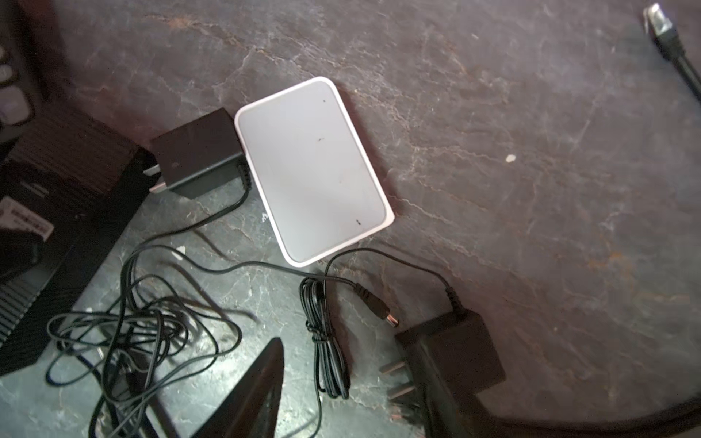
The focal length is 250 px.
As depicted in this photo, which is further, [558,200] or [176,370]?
[558,200]

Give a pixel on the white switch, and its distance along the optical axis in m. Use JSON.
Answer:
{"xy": [315, 170], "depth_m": 0.153}

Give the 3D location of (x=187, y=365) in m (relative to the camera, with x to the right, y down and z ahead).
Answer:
(-0.099, 0.089, 0.153)

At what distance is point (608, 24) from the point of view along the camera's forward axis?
203 mm

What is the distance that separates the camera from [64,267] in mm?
140

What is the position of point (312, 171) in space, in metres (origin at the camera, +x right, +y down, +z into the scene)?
(-0.021, -0.024, 0.153)

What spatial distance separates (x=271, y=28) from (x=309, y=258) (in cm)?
17.3

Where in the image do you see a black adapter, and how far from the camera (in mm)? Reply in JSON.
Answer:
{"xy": [451, 352], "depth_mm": 135}

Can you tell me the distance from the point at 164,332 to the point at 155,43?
0.199m

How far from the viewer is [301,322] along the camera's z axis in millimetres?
159

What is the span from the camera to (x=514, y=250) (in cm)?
17.1

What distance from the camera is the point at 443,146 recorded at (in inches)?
7.16

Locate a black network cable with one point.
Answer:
[664, 26]

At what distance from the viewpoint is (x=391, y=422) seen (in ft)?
0.495

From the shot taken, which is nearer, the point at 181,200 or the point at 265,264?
the point at 265,264

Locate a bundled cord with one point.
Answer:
[326, 341]

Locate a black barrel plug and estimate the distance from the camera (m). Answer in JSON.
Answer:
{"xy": [379, 309], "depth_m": 0.154}

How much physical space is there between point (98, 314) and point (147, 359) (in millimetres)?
38

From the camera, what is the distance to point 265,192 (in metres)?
0.150

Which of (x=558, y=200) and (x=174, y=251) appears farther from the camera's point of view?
(x=558, y=200)

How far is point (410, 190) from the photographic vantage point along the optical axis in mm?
176

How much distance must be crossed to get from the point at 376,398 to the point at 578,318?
0.468ft
